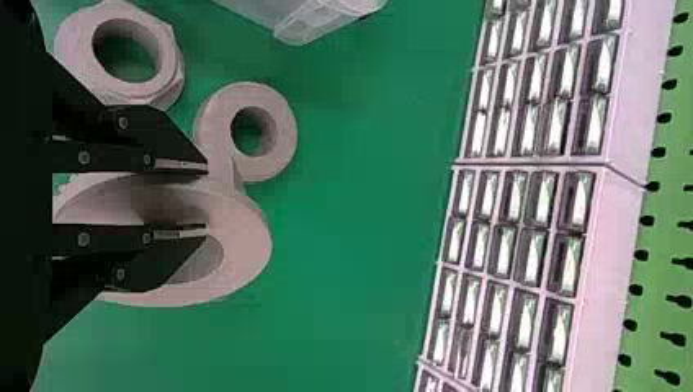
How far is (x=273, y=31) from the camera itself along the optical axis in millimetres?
395

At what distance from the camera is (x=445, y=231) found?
0.583 m

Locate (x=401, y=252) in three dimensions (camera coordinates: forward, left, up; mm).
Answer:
(544, -82, -82)

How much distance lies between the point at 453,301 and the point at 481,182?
19.0cm

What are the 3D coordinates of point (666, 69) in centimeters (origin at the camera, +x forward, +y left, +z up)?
(50.9, -46.4, 19.0)

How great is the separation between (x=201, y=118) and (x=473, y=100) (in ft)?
1.453

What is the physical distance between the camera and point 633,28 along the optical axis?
43.9 cm

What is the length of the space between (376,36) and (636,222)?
0.452 meters

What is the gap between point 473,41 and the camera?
1.974 feet

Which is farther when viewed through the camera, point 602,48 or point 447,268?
point 447,268

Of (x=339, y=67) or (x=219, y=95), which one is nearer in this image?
(x=219, y=95)

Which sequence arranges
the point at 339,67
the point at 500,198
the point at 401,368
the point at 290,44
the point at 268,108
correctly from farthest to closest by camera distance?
the point at 401,368 > the point at 500,198 > the point at 339,67 > the point at 290,44 > the point at 268,108

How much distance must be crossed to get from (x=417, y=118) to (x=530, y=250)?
0.810ft

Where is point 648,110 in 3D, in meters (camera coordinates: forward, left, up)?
(0.487, -0.419, 0.125)

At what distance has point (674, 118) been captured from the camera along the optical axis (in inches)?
19.44

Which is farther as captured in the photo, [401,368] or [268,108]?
[401,368]

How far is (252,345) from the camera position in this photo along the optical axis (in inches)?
16.32

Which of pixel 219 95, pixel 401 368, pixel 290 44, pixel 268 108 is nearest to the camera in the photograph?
pixel 219 95

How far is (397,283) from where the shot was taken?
1.787ft

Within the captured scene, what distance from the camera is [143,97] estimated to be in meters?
0.290

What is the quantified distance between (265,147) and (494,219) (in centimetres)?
34.2

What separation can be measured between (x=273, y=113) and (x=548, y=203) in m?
0.357

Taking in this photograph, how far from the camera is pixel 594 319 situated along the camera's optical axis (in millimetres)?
440
